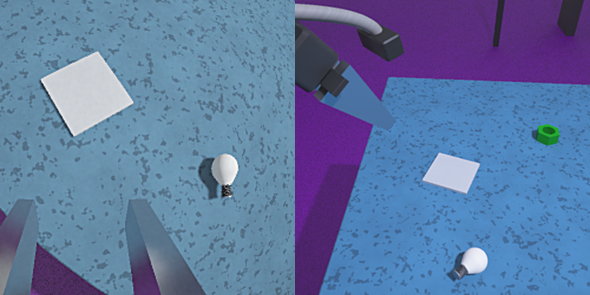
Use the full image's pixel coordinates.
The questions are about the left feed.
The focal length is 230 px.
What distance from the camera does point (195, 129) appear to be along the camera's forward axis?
10.82 inches

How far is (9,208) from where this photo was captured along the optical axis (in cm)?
19.7

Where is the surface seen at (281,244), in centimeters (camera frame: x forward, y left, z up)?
(29.2, -21.0, -14.4)

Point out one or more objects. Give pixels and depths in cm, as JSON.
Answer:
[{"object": "tile", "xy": [86, 93], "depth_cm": 23.8}, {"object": "bulb", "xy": [224, 172], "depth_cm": 24.5}]

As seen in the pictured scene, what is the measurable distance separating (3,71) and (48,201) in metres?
0.159

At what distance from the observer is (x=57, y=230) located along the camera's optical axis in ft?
0.687

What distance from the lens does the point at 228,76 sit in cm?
30.8

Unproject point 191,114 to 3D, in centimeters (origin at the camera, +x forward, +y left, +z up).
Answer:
(27.7, -5.5, 3.8)

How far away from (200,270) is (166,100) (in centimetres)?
20.5

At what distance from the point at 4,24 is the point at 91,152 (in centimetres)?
20.7

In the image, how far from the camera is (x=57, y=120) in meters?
0.228

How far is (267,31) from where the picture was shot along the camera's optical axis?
368 millimetres

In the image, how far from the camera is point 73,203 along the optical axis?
219mm

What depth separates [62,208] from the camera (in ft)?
0.705
